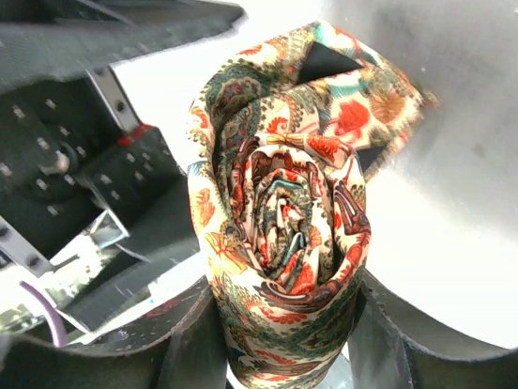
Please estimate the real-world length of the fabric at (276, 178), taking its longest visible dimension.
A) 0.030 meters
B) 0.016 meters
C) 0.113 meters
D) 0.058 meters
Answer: C) 0.113 meters
